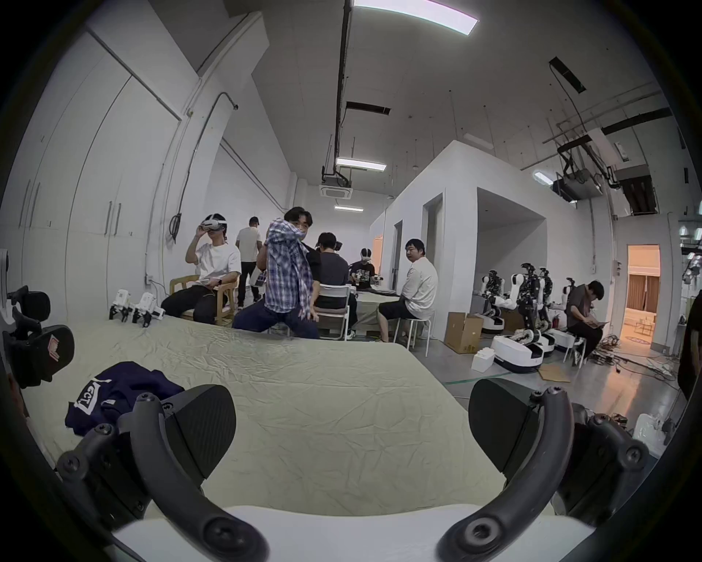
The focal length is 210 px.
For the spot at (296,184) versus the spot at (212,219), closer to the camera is the spot at (212,219).
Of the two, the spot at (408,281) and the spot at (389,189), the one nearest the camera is the spot at (408,281).
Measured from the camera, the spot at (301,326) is 1.22 m away.
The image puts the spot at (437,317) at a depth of 2.92 m.
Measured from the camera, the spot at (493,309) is 3.34 m away.
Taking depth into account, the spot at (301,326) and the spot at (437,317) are 2.35 m apart.
